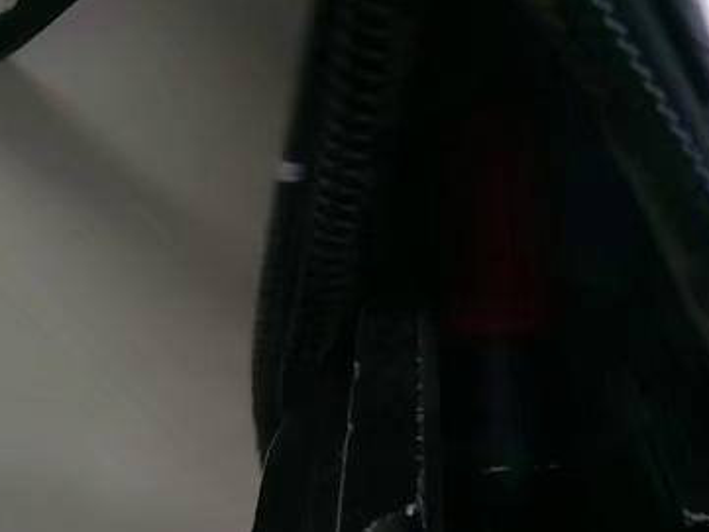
Taking depth into account, what's the distance between the red marker at pixel x=499, y=244 and pixel x=493, y=391?
around 0.6 inches
Is pixel x=156, y=279 further back in the scene than pixel x=493, y=391?
yes
distance camera pixel x=358, y=205
around 2.7 inches
Estimate how far from the lens the red marker at pixel x=499, y=244 is.
around 2.9 inches
camera to pixel x=54, y=171 distance pls
around 3.8 inches
